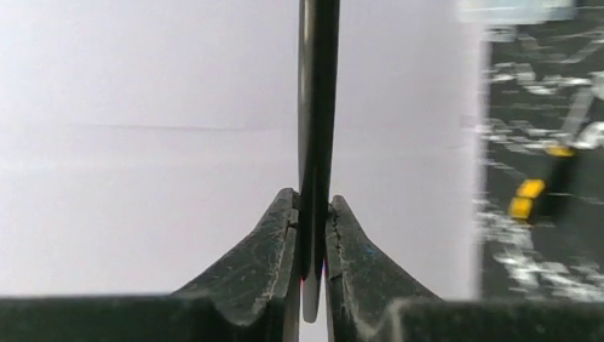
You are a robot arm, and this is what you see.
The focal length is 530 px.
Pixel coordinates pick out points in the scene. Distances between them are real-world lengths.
* **point-to-point distance point x=202, y=198–point x=228, y=295:** 492 mm
* **which nearer point x=493, y=83 or point x=393, y=318:** Point x=393, y=318
* **point x=182, y=109 to point x=393, y=318 dist:** 525 mm
